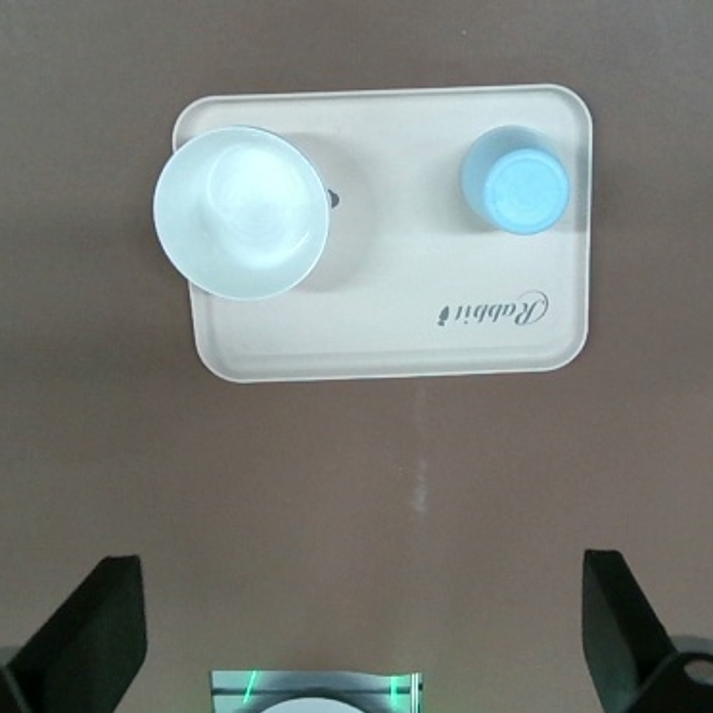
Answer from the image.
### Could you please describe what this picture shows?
A pale tray holding a light-coloured bowl and a blue cup sits on a brown surface, with dark gripper fingers at the lower corners.

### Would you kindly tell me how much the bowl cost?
I can't tell from the photo.

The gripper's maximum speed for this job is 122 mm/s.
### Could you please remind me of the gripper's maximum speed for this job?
The maximum speed is 122 mm/s.

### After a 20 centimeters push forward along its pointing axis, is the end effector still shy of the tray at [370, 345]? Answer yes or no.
Yes

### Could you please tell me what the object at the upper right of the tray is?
It is a blue cup.

